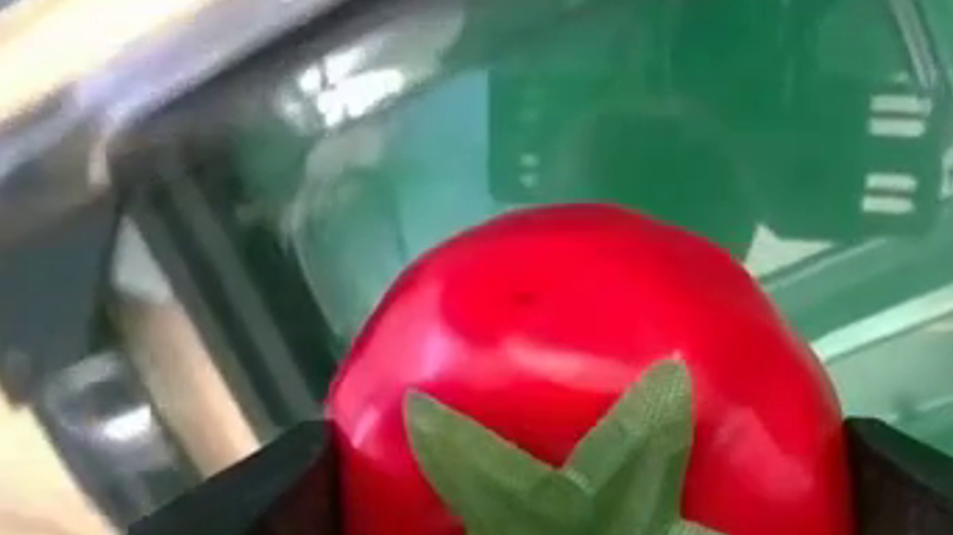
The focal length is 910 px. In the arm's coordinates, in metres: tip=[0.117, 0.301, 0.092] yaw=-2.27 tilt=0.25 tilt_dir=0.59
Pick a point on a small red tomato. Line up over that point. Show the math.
Small red tomato: pixel (583, 472)
Where the gripper would land: (597, 470)
Gap right in the image ≈ 0.003 m
Gap up in the image ≈ 0.013 m
Image right, in the arm's axes = (cos(yaw), sin(yaw)) = (cos(-2.27), sin(-2.27)) = (-0.644, -0.765)
Image up, in the arm's axes = (-sin(yaw), cos(yaw)) = (0.765, -0.644)
Move = gap right × image right + gap up × image up = 0.003 × (-0.644, -0.765) + 0.013 × (0.765, -0.644) = (0.008, -0.011) m
Target = tip + move = (0.117, 0.301) + (0.008, -0.011) = (0.125, 0.290) m
Length of the move = √(0.008² + (-0.011)²) = 0.014 m
Lined up already (within 0.02 m)? 0.014 < 0.02, so yes
